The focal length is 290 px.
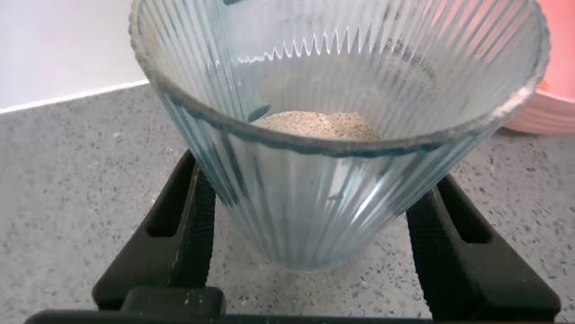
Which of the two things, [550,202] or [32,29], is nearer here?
[550,202]

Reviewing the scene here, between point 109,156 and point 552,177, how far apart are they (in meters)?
0.363

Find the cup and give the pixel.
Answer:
(305, 216)

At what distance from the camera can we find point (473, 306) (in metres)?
0.068

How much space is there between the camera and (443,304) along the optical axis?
82 millimetres

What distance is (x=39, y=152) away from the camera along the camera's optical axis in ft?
0.904

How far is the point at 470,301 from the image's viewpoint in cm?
6.9

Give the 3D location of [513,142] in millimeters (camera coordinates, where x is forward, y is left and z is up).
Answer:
(228, -183, 14)

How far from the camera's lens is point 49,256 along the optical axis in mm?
225

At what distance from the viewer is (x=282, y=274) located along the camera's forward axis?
0.658ft

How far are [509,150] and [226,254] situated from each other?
232mm

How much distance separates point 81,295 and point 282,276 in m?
0.147

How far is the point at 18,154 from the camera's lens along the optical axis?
27.8 centimetres

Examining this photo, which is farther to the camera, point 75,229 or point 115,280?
point 75,229

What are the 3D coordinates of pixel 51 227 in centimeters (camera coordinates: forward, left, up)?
(23.7, 19.0, -5.5)

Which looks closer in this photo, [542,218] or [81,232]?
[542,218]

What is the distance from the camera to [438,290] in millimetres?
84

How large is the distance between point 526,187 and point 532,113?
6.1 cm
